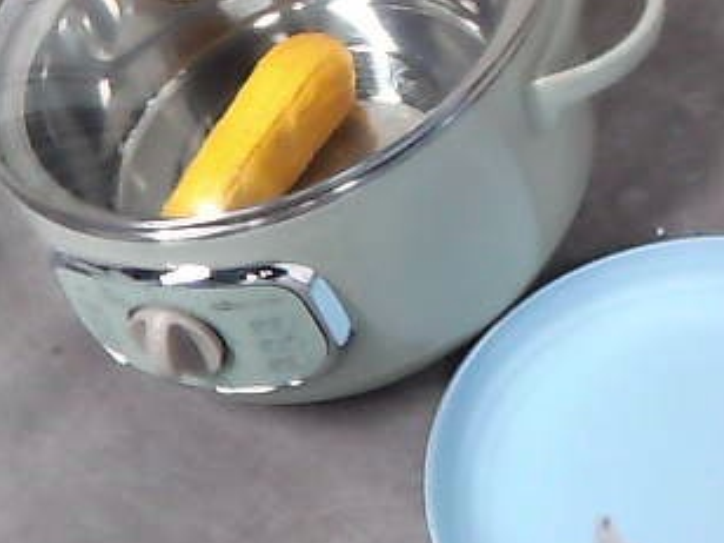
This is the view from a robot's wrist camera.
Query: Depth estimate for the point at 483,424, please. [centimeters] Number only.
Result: 43.0
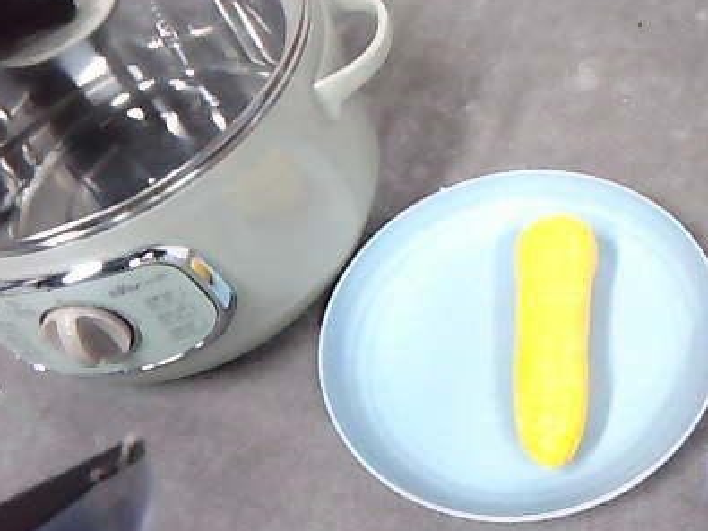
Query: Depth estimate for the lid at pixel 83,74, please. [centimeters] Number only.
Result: 50.9
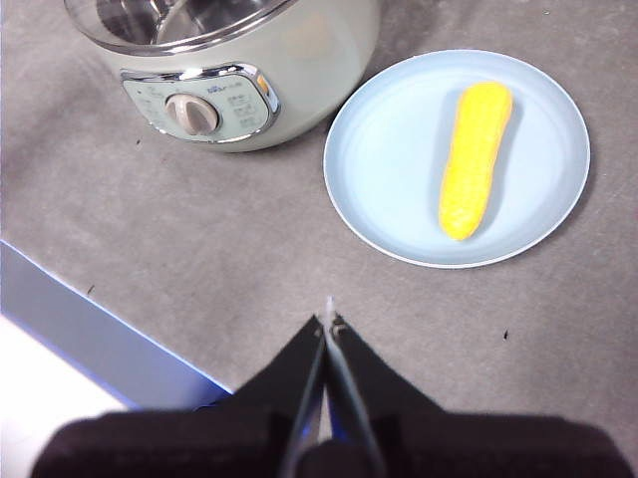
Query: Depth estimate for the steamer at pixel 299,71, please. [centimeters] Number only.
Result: 34.2
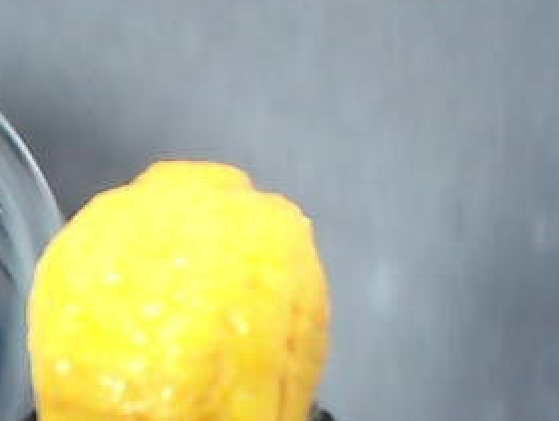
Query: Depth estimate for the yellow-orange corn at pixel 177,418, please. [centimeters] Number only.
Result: 9.2
